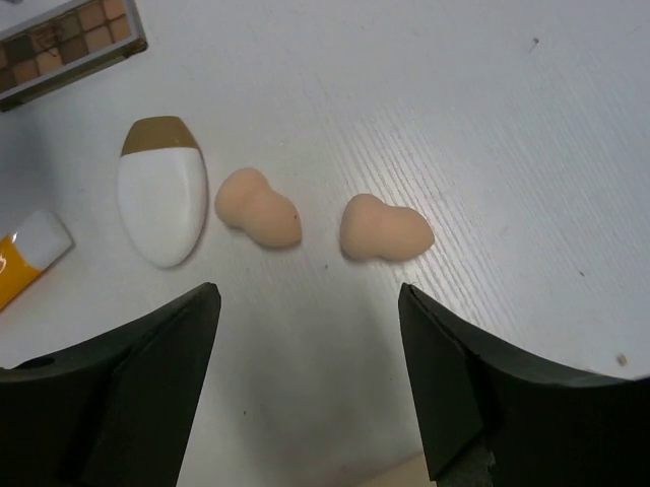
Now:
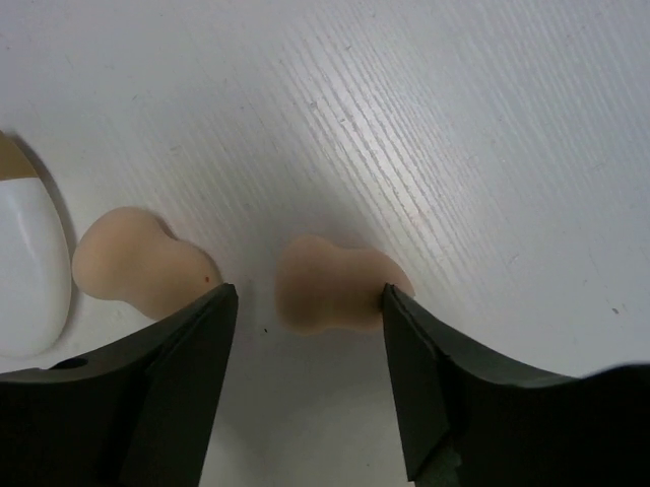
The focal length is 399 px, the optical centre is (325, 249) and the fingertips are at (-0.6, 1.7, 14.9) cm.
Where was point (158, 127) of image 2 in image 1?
[274, 129]
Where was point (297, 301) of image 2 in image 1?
[353, 238]
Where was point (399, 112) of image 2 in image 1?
[429, 128]
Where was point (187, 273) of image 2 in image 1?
[282, 213]
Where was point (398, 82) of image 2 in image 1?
[430, 111]
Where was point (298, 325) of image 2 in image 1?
[353, 255]
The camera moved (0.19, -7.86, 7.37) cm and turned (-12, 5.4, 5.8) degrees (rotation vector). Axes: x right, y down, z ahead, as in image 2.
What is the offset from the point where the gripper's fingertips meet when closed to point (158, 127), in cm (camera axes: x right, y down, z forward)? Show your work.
In image 1: (274, 129)
Lens distortion: small
Corrected for the turn = (274, 129) rotated by (12, -5.4, -5.8) degrees = (211, 36)
Disparity in y = 36 - 127 = -91 px
Pixels from centre = 36 - 249 = -213 px
Depth = (focal length * move down - pixels from centre * move ahead) / disparity = (399 * (-7.86) - (-213) * 7.37) / (-91) = (-3136.14 - (-1569.81)) / (-91) = -1566.33 / (-91) = 17.2 cm
Right of the camera = (x - centre x) * depth / focal length = (158 - 325) * 17.2 / 399 = -7.2 cm
Down from the camera = (y - centre y) * depth / focal length = (127 - 249) * 17.2 / 399 = -5.3 cm
Offset = (right, down, depth) - fingertips = (-7.2, -5.3, 17.2) - (-0.6, 1.7, 14.9) = (-6.6, -7.0, 2.3) cm
Is that point where the fingertips would close? no
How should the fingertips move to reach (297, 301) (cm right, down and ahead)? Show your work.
In image 1: (353, 238)
Lens distortion: small
Corrected for the turn = (353, 238) rotated by (12, -5.4, -5.8) degrees = (310, 152)
Disparity in y = 152 - 301 = -149 px
Pixels from centre = 152 - 249 = -97 px
Depth = (focal length * move down - pixels from centre * move ahead) / disparity = (399 * (-7.86) - (-97) * 7.37) / (-149) = (-3136.14 - (-714.89)) / (-149) = -2421.25 / (-149) = 16.2 cm
Right of the camera = (x - centre x) * depth / focal length = (297 - 325) * 16.2 / 399 = -1.1 cm
Down from the camera = (y - centre y) * depth / focal length = (301 - 249) * 16.2 / 399 = 2.1 cm
Offset = (right, down, depth) - fingertips = (-1.1, 2.1, 16.2) - (-0.6, 1.7, 14.9) = (-0.5, 0.4, 1.3) cm
Is that point where the fingertips would close? maybe
